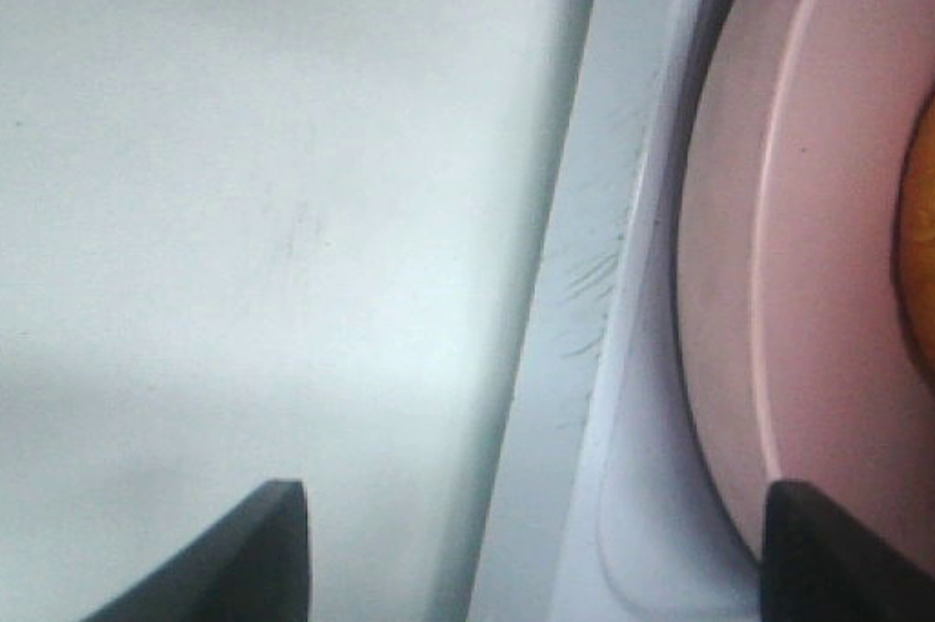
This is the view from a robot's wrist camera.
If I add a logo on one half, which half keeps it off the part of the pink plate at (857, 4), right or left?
left
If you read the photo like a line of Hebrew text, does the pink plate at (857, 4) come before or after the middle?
before
